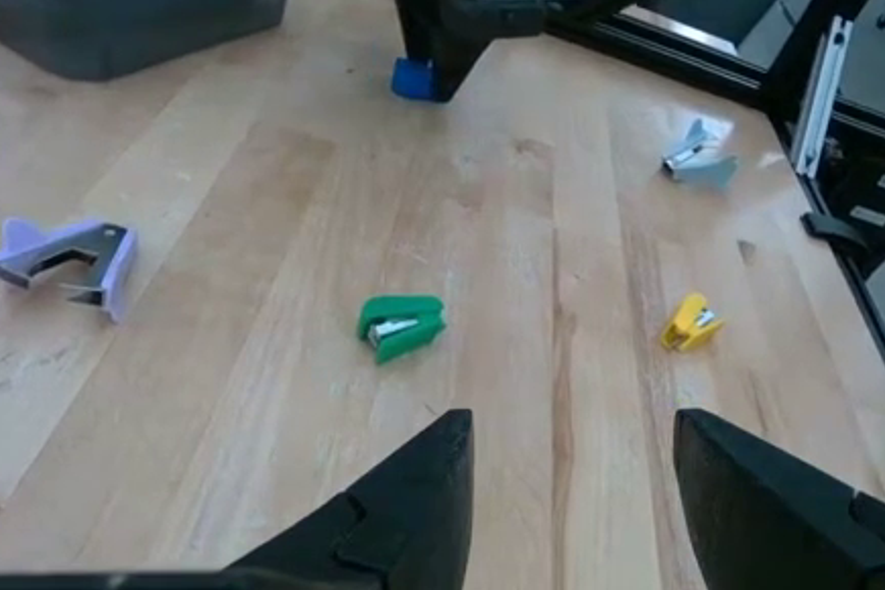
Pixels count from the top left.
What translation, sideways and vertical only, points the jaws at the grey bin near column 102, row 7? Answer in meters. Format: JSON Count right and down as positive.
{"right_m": -0.226, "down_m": -0.091}
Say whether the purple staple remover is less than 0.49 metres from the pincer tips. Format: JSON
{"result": true}
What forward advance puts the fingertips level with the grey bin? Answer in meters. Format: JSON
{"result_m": 0.280}
